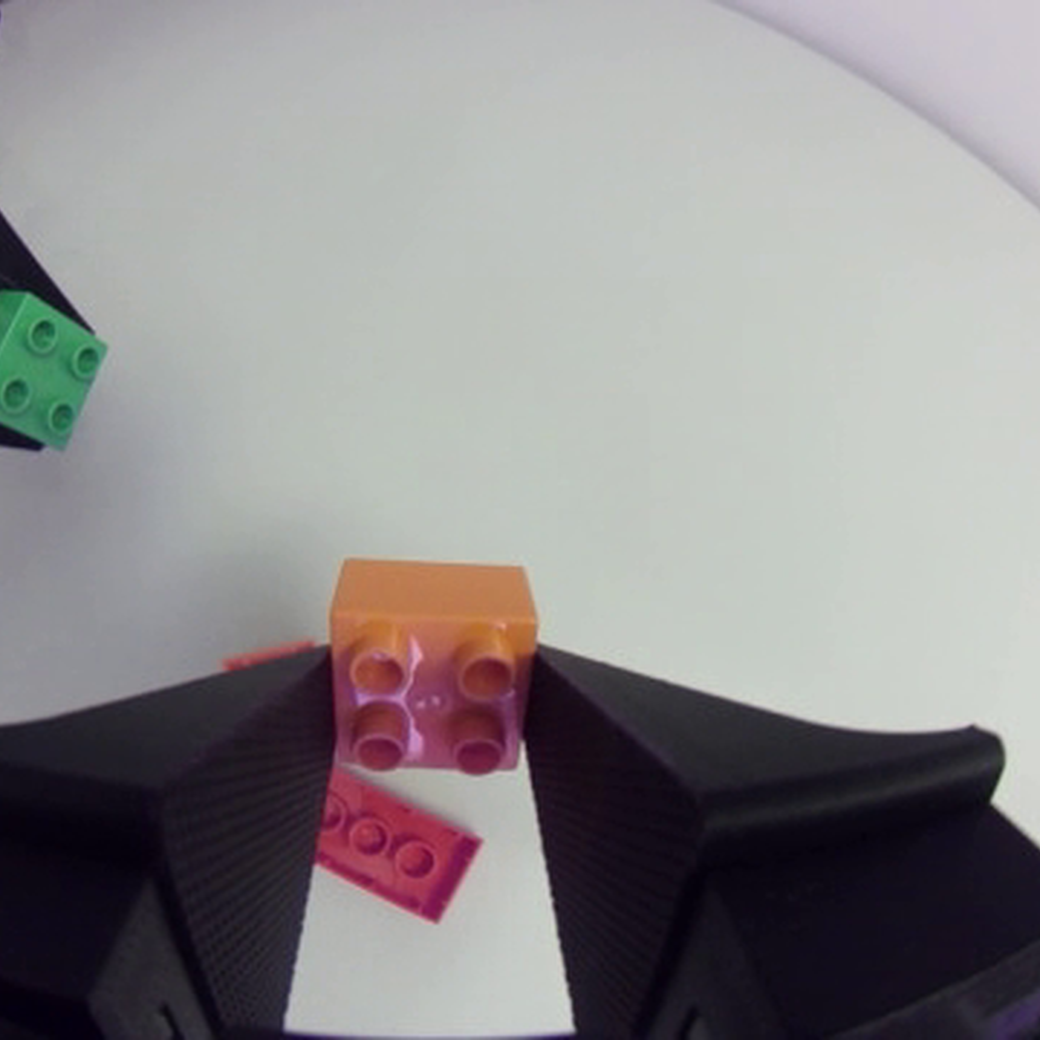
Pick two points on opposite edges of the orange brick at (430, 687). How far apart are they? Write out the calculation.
True size ≈ 3.4 cm
Edges: (427, 767), (435, 565)
Apparent size = √((435 − 427)² + (767 − 565)²) = 202 px
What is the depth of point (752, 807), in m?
0.040
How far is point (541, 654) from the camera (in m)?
0.097
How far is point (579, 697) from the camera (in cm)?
7.8
